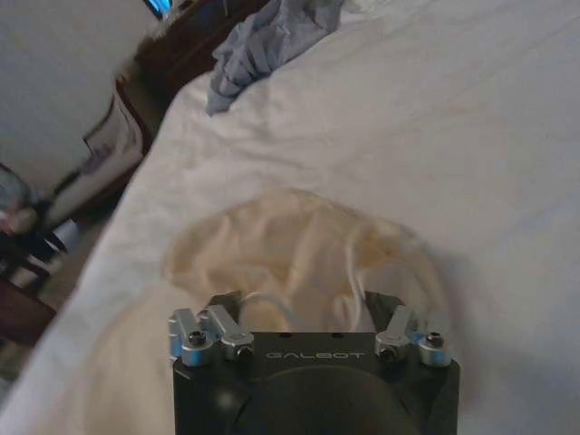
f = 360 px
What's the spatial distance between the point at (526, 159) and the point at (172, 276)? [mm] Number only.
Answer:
301
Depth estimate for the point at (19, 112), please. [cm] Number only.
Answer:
330.6
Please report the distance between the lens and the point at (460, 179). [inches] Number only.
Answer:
12.1
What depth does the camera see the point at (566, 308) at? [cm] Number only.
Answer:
20.1
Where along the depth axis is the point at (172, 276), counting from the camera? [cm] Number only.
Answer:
29.6
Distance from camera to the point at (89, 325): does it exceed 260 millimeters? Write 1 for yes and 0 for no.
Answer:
1
